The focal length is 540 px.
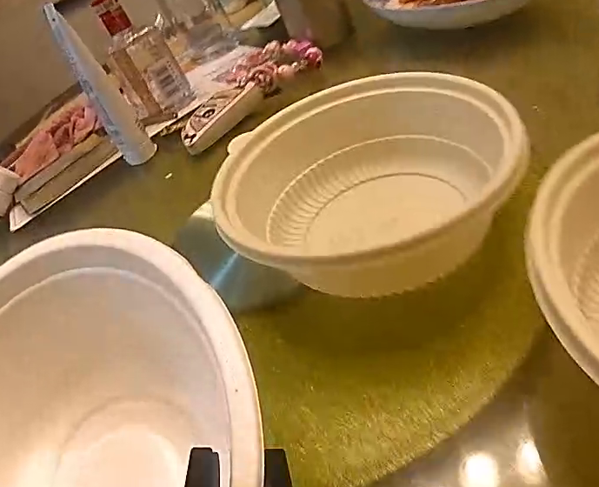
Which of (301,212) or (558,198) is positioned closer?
(558,198)

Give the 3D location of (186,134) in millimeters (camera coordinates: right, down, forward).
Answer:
(-88, -89, 418)

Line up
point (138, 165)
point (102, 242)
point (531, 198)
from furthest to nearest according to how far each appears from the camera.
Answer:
point (138, 165) → point (531, 198) → point (102, 242)

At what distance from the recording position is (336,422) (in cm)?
20.7

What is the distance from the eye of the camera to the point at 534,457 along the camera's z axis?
185 mm

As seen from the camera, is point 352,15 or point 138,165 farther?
point 352,15

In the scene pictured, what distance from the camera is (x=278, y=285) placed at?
0.891ft

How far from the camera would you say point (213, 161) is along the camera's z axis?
1.319ft

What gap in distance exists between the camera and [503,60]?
40.1cm

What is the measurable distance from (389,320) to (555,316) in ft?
0.337

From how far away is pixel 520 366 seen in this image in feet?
0.693

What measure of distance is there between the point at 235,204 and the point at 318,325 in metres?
0.069

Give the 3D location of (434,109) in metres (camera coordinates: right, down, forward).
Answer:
(0.073, -0.073, 0.275)

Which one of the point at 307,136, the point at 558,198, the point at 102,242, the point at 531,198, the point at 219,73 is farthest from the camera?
the point at 219,73

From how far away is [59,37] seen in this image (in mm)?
381

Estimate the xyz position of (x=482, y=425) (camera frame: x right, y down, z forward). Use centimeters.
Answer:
(7.6, 7.1, 20.1)

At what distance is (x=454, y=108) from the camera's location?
0.866ft

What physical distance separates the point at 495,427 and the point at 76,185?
0.410m

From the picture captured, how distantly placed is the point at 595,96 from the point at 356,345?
0.261 m

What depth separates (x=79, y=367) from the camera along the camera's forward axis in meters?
0.173

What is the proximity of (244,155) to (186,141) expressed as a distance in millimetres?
149

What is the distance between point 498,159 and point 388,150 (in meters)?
0.080

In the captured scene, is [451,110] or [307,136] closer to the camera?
[451,110]
